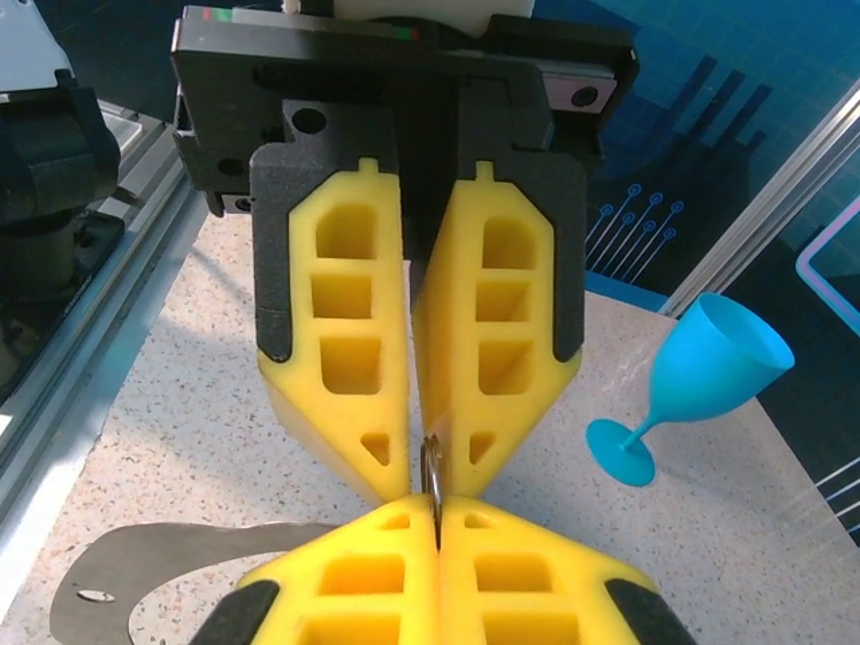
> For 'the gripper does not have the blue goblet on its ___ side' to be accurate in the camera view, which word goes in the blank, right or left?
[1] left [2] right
1
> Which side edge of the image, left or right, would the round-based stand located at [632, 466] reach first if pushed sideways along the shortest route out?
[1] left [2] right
2
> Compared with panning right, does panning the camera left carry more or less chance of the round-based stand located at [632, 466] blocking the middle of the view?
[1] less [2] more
1
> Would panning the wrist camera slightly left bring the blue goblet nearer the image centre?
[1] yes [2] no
2
